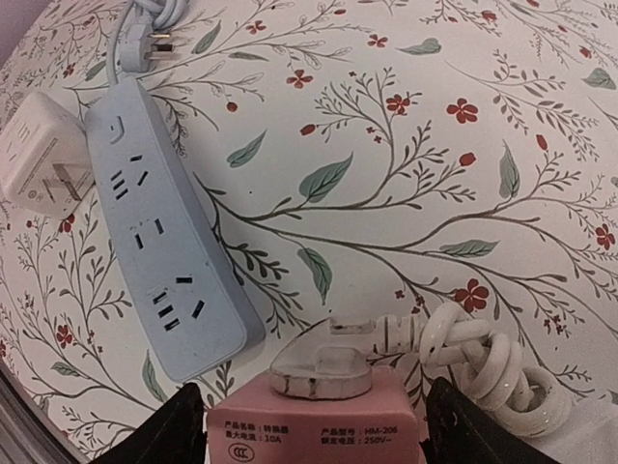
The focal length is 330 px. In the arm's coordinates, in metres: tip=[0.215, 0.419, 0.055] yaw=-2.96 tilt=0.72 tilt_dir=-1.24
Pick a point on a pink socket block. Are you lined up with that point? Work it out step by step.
Pink socket block: pixel (314, 430)
Where the gripper would land if lowered straight down: (314, 400)
Gap right in the image ~ 0.002 m
Gap up in the image ~ -0.003 m
Image right, in the arm's axes = (cos(yaw), sin(yaw)) = (cos(-2.96), sin(-2.96)) = (-0.984, -0.181)
Image up, in the arm's axes = (-sin(yaw), cos(yaw)) = (0.181, -0.984)
Move = gap right * image right + gap up * image up = 0.002 * (-0.984, -0.181) + (-0.003) * (0.181, -0.984) = (-0.003, 0.003) m
Target = tip + move = (0.215, 0.419) + (-0.003, 0.003) = (0.212, 0.422) m
Length of the move = sqrt((-0.003)**2 + 0.003**2) = 0.004 m
Lined up (within 0.02 m)? 0.004 < 0.02, so yes
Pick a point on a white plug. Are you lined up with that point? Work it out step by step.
White plug: pixel (323, 372)
Where the gripper would land if lowered straight down: (314, 400)
Gap right in the image ~ 0.004 m
Gap up in the image ~ 0.010 m
Image right, in the arm's axes = (cos(yaw), sin(yaw)) = (cos(-2.96), sin(-2.96)) = (-0.984, -0.181)
Image up, in the arm's axes = (-sin(yaw), cos(yaw)) = (0.181, -0.984)
Move = gap right * image right + gap up * image up = 0.004 * (-0.984, -0.181) + 0.010 * (0.181, -0.984) = (-0.002, -0.011) m
Target = tip + move = (0.215, 0.419) + (-0.002, -0.011) = (0.213, 0.408) m
Length of the move = sqrt((-0.002)**2 + (-0.011)**2) = 0.011 m
Lined up (within 0.02 m)? 0.011 < 0.02, so yes
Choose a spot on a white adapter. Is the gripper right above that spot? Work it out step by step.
White adapter: pixel (40, 156)
Where the gripper would land if lowered straight down: (314, 400)
Gap right in the image ~ -0.148 m
Gap up in the image ~ 0.106 m
Image right, in the arm's axes = (cos(yaw), sin(yaw)) = (cos(-2.96), sin(-2.96)) = (-0.984, -0.181)
Image up, in the arm's axes = (-sin(yaw), cos(yaw)) = (0.181, -0.984)
Move = gap right * image right + gap up * image up = -0.148 * (-0.984, -0.181) + 0.106 * (0.181, -0.984) = (0.165, -0.078) m
Target = tip + move = (0.215, 0.419) + (0.165, -0.078) = (0.380, 0.341) m
Length of the move = sqrt(0.165**2 + (-0.078)**2) = 0.183 m
Lined up (within 0.02 m)? 0.183 >= 0.02, so no
